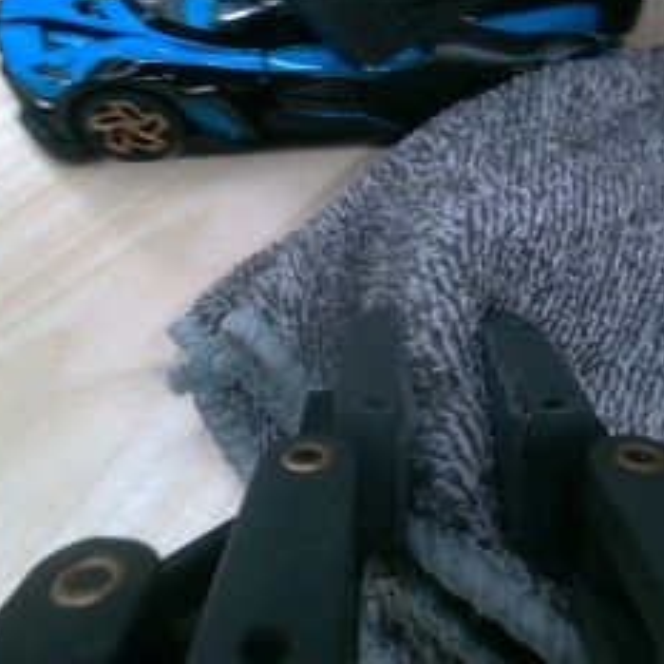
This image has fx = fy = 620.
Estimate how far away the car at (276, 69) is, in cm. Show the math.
True span ≈ 11.6 cm
Edge pixels: (4, 69), (525, 69)
Apparent span = 525 − 4 = 521 px
Depth = focal length × true span / apparent span = 620 × 11.6 / 521 = 13.8 cm
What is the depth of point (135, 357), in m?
0.130
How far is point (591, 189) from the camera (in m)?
0.109
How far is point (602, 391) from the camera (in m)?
0.097
